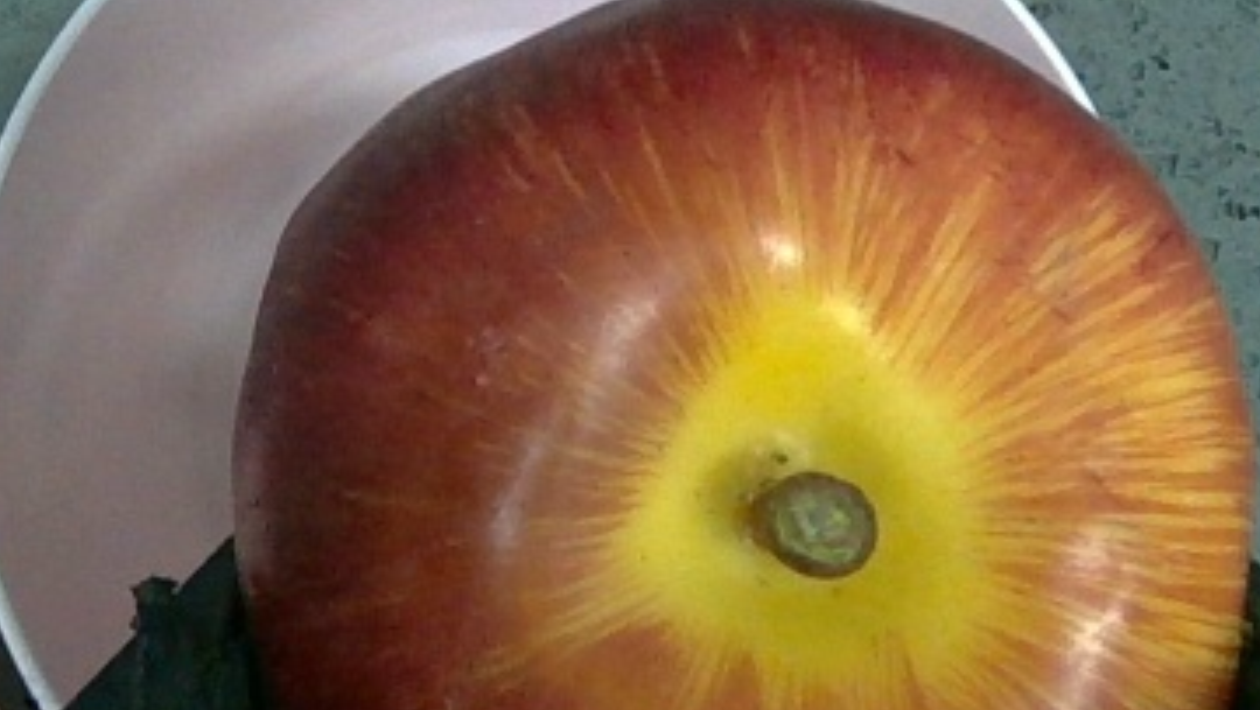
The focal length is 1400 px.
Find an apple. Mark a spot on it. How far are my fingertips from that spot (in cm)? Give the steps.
Where the fingertips would meet: at (724, 582), depth ≈ 10.2 cm
Apple: at (743, 445), depth ≈ 8.2 cm
Ahead = object depth − fingertip depth = 8.2 − 10.2 = -2.0 cm
Right of the fingertips ≈ -0.1 cm
Down from the fingertips ≈ -1.2 cm
Straight-line distance = √(ahead² + right² + down²) = √((-2.0)² + (-0.1)² + (-1.2)²) = 2.3 cm
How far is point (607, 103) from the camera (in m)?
0.09
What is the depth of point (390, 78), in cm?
16.5
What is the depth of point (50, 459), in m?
0.13
